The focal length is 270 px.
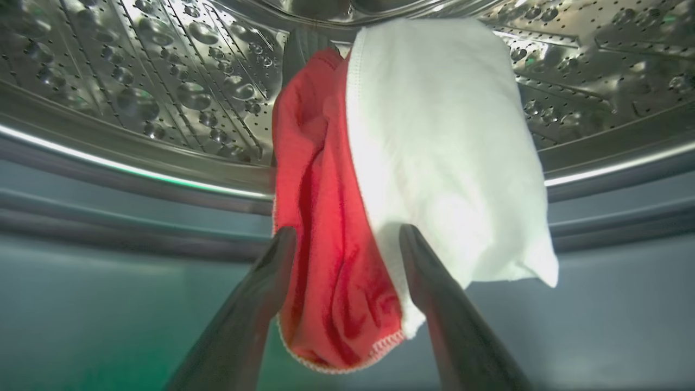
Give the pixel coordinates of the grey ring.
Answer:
[108,228]

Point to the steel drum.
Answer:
[136, 82]

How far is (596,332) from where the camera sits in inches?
7.62

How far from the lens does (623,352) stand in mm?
179

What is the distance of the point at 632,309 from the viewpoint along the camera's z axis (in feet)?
0.603
